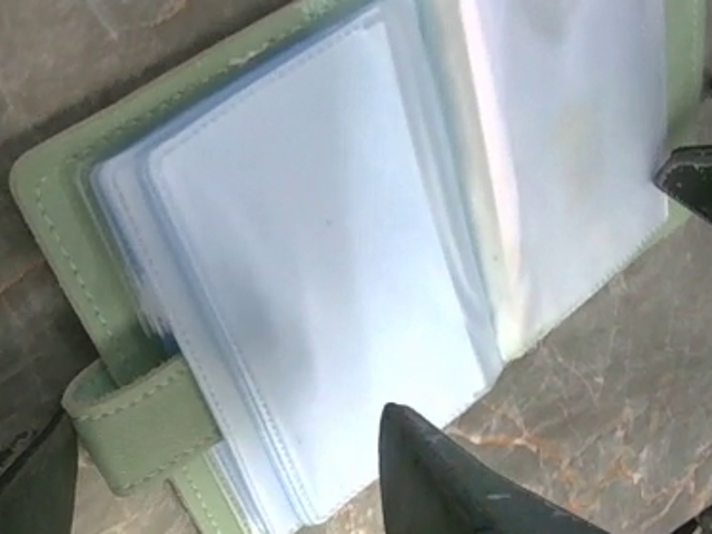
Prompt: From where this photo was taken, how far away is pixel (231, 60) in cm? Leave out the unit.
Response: 14.5

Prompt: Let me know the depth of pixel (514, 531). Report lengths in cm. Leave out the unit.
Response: 9.1

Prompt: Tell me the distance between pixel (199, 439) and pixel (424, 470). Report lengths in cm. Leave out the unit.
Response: 5.4

